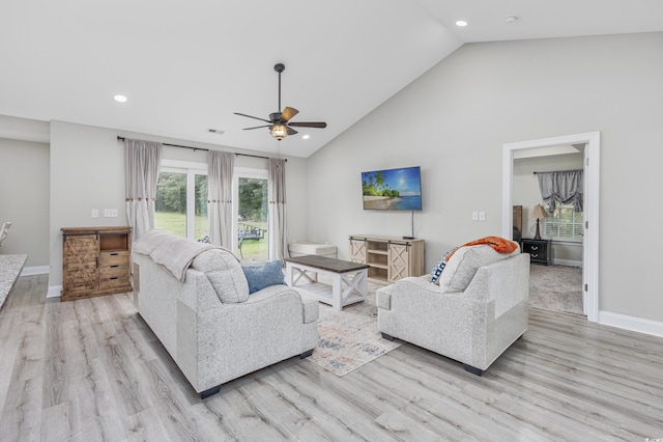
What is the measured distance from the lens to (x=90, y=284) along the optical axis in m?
4.50

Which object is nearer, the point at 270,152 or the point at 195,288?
the point at 195,288

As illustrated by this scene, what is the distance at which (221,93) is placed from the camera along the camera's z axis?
14.9 ft

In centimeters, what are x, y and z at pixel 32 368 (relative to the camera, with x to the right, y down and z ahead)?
(-237, 117, 255)

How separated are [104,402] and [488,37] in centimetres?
539

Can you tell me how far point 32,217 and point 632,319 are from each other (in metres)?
9.10

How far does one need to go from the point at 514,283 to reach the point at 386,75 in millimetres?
3541

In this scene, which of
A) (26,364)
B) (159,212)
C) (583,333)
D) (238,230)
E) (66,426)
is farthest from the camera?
(238,230)

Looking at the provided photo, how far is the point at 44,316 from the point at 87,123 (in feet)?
8.90

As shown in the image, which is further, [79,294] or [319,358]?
[79,294]

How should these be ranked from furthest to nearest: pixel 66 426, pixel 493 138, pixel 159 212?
pixel 159 212
pixel 493 138
pixel 66 426

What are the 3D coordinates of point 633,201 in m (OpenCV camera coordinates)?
(3.13, -0.20, 3.34)

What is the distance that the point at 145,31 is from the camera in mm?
3281

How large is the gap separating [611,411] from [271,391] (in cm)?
220

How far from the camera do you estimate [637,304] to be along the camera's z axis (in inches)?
132

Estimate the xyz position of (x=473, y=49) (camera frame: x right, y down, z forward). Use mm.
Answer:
(1988, -2393, 4496)

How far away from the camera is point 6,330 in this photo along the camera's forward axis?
3.30 metres

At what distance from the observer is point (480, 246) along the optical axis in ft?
8.67

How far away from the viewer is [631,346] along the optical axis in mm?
2992

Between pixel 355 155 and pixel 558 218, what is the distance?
16.8 feet

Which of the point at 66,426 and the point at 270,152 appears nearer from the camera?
the point at 66,426

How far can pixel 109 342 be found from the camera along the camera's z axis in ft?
10.0

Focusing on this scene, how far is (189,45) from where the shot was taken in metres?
3.55
